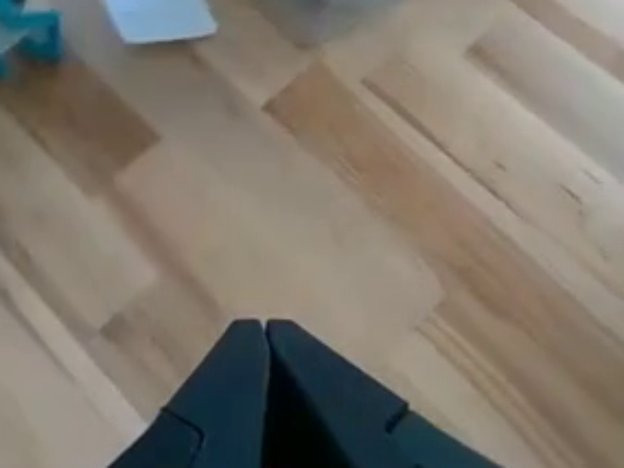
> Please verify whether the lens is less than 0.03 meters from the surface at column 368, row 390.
no
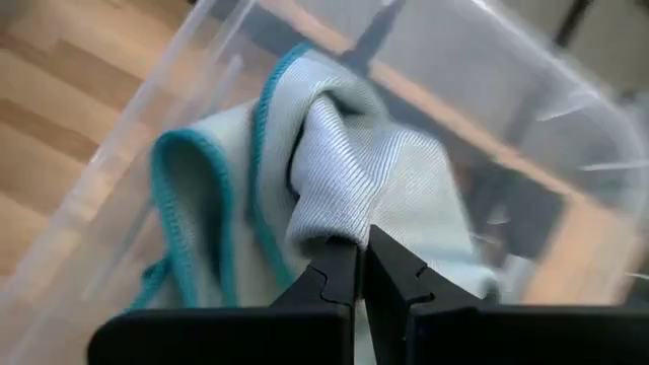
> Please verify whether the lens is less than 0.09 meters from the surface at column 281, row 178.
no
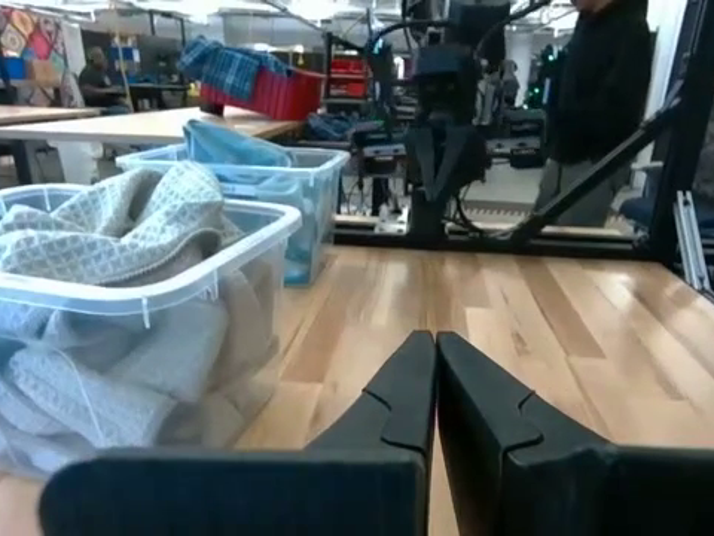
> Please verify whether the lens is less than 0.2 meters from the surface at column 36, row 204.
no
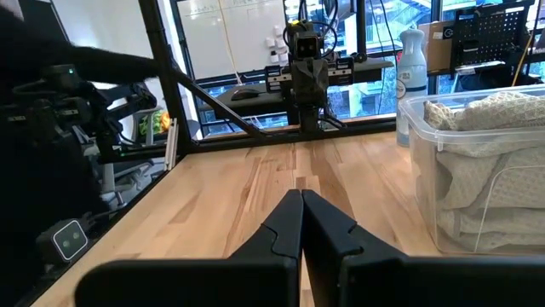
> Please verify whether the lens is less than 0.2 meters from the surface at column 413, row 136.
no
